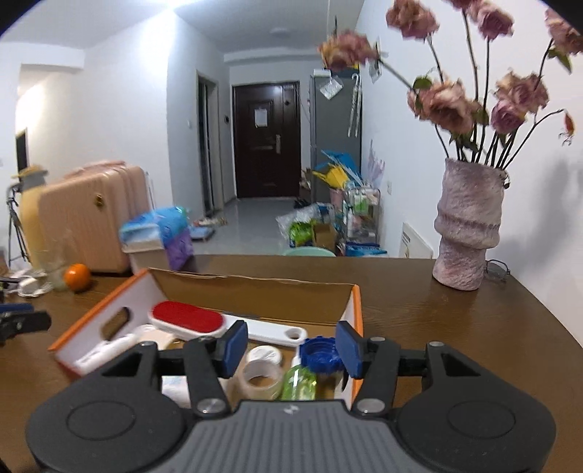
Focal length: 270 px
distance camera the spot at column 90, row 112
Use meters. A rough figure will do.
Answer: The camera's distance to the spot at column 90, row 112 comes out to 2.14 metres.
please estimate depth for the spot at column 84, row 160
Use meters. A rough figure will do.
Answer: The spot at column 84, row 160 sits 2.37 metres from the camera.
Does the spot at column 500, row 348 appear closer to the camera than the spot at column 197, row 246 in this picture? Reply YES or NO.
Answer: YES
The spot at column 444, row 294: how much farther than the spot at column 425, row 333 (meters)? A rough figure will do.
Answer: The camera's distance to the spot at column 444, row 294 is greater than its distance to the spot at column 425, row 333 by 0.09 metres.
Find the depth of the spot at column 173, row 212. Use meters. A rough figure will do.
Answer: The camera is separated from the spot at column 173, row 212 by 0.53 metres.
